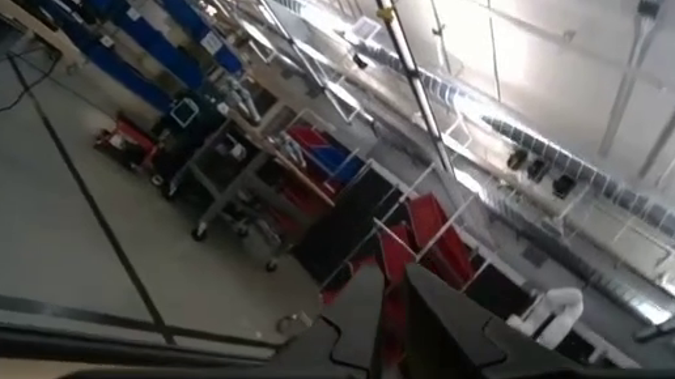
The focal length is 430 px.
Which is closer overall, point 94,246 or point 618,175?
point 94,246

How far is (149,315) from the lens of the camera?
2.015m

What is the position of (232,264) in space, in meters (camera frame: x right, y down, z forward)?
(-0.871, 0.627, 3.524)

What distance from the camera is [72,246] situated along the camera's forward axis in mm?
2021

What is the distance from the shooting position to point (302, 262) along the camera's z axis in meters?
4.438

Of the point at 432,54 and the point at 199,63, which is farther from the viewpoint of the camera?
the point at 199,63

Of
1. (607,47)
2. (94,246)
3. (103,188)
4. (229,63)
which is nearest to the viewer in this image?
(94,246)

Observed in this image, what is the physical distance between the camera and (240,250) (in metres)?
4.032

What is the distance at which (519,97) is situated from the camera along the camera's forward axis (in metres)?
3.384

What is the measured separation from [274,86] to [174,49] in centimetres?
114.2

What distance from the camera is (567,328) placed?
2.247 m

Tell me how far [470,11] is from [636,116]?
1355 millimetres

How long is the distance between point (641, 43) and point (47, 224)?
3204 millimetres

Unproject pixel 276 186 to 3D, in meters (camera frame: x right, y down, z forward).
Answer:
(-0.526, -0.024, 3.721)

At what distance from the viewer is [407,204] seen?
3.097 metres

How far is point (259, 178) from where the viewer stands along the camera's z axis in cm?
359.9

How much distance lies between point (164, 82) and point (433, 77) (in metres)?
2.933

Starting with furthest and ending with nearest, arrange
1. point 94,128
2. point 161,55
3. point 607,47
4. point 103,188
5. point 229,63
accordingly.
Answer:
point 229,63 > point 161,55 > point 94,128 > point 103,188 > point 607,47

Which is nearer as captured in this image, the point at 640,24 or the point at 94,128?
the point at 640,24

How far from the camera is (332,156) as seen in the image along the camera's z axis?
15.614ft

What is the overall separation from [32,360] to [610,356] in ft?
14.538

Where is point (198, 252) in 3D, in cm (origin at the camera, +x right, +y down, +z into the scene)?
(-103.5, 47.5, 317.7)

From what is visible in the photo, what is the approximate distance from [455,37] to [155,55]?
10.058 feet
